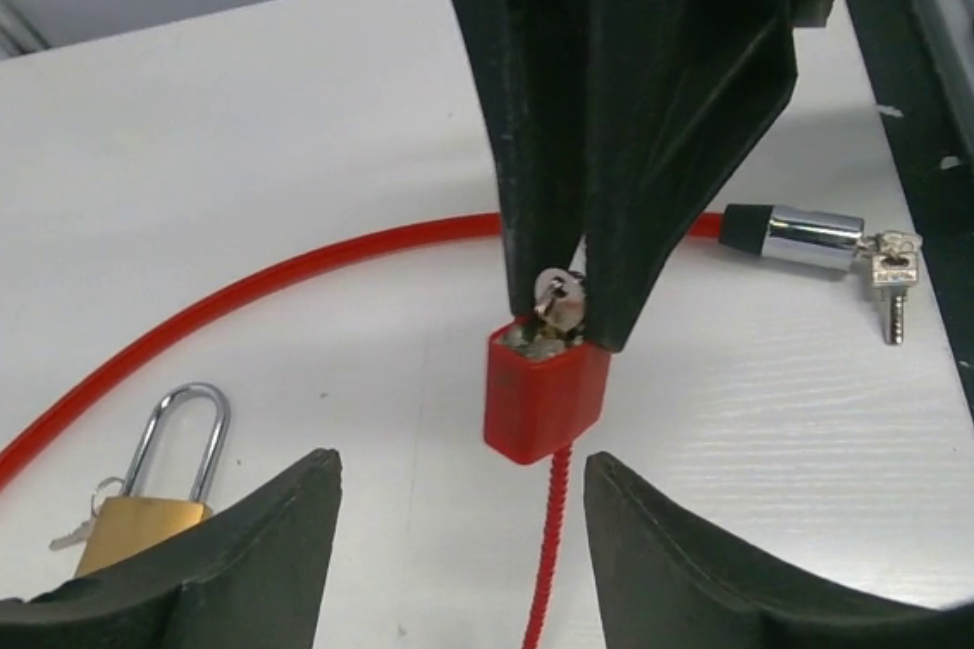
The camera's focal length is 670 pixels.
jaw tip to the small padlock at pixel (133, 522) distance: 25 cm.
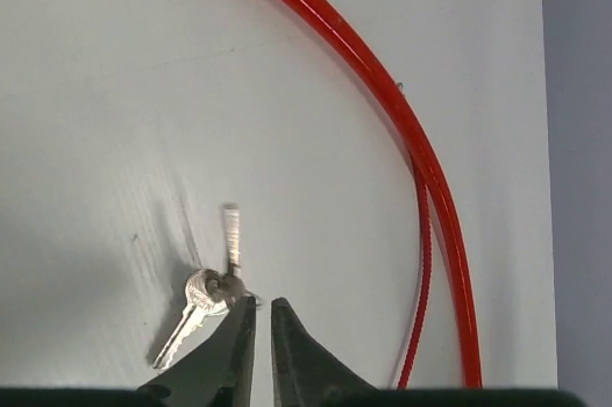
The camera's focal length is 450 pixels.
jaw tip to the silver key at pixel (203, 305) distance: 4 cm.
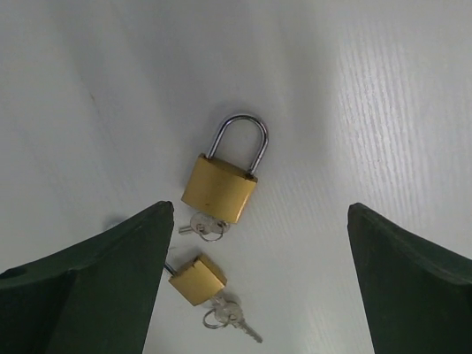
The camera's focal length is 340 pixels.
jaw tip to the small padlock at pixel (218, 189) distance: 6 cm.
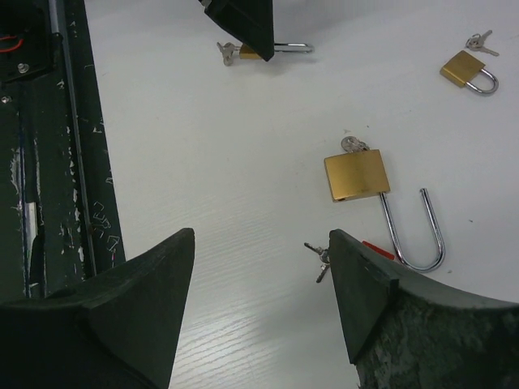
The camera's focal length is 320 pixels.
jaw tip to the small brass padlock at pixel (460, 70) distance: 34 cm.
